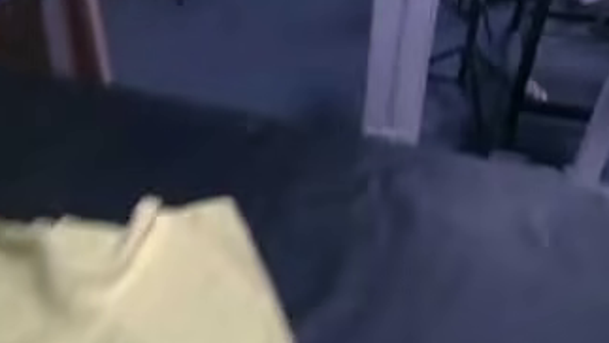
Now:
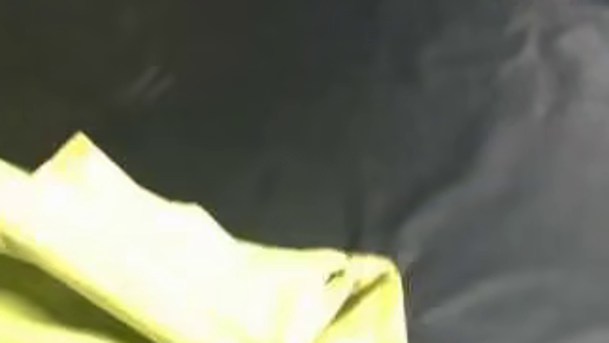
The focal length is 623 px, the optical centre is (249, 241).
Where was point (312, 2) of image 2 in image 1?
[194, 154]
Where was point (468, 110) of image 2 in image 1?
[328, 241]
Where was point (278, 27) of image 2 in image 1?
[166, 176]
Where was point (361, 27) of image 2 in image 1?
[237, 174]
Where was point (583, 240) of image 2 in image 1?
out of view
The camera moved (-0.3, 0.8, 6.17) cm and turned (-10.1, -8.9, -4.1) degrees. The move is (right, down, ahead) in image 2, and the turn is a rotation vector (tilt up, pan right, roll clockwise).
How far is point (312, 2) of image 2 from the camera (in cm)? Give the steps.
Match in image 1: (194, 154)
Lens distortion: small
Corrected for the turn = (194, 154) rotated by (10.1, 8.9, 4.1) degrees = (302, 38)
Parallax in y = 38 − 2 = 36 px
Pixels from centre = 38 − 241 = -203 px
Depth = (focal length × move down − pixels from centre × move ahead) ÷ parallax = (623 × 0.8 − (-203) × 6.17) ÷ 36 = (498.4 − (-1252.51)) ÷ 36 = 1750.91 ÷ 36 = 48.6 cm
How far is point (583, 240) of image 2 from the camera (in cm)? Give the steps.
Match in image 1: out of view, so can't triangulate
Depth ≈ 31.9 cm
